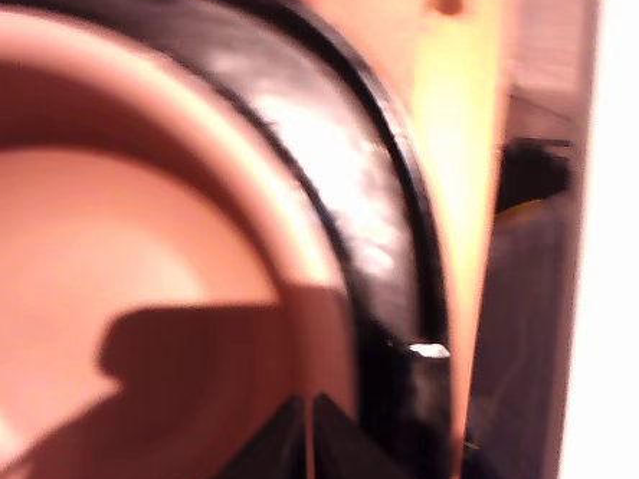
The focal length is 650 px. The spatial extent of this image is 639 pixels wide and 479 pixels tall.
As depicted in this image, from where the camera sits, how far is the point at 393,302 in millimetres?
160

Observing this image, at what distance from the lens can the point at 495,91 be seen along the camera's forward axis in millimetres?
334

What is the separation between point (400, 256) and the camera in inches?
6.38

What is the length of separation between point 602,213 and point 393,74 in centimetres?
12.0

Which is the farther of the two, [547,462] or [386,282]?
[547,462]

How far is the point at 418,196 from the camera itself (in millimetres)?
163

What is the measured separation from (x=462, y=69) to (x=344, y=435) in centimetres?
26.0

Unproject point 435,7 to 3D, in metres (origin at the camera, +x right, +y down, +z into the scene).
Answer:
(0.056, -0.113, 0.328)

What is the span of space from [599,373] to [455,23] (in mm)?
183

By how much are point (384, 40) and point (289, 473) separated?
0.261 metres

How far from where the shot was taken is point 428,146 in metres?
0.329

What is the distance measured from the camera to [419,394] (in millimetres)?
157

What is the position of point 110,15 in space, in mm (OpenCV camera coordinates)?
(-52, -56, 161)

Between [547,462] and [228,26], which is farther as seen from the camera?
[547,462]

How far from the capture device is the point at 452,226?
13.03 inches

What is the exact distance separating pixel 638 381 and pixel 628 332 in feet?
0.078

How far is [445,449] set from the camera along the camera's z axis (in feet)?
0.514

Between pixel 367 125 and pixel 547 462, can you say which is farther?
pixel 547 462

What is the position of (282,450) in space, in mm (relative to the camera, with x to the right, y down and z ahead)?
(-6, 34, 103)

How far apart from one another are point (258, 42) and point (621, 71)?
0.226 m

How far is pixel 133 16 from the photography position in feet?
0.530
